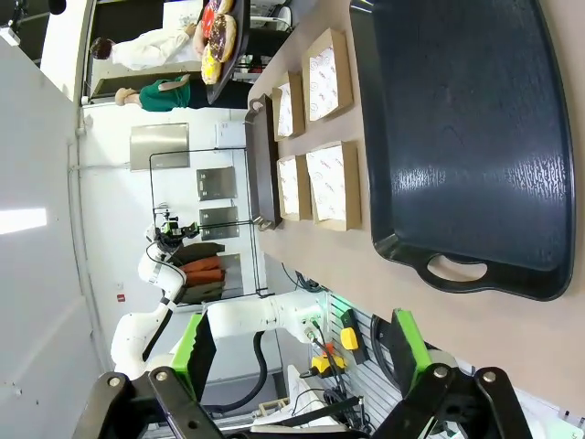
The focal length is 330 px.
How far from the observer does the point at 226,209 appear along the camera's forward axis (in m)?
3.97

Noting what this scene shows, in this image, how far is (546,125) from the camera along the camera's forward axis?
208mm

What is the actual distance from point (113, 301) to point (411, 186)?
4123mm

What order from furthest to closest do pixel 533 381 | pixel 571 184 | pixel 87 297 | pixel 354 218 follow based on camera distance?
1. pixel 87 297
2. pixel 354 218
3. pixel 533 381
4. pixel 571 184

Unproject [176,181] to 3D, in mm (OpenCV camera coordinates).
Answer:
(-1378, -533, 3748)

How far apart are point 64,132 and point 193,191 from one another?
1710 mm

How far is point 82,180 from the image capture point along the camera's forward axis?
11.101ft

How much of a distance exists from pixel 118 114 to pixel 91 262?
1815 millimetres

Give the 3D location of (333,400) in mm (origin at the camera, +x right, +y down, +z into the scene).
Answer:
(129, 560, 967)

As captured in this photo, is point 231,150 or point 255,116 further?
point 231,150

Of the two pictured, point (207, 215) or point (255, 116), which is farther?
point (207, 215)

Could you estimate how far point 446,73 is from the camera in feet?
1.00

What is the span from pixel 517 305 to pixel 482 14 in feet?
0.94

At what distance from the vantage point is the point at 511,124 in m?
0.24

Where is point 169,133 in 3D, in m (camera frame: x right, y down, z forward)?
(-1.471, -1.102, 3.664)

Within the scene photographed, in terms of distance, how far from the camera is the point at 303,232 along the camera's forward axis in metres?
0.78

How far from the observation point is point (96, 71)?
3.55 meters

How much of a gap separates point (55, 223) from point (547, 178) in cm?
357.3

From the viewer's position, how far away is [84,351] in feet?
9.75

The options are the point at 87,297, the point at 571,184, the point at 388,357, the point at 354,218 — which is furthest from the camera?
the point at 87,297

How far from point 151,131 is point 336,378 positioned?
359.1 centimetres

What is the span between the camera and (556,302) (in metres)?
0.22

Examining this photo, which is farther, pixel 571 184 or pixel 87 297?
pixel 87 297
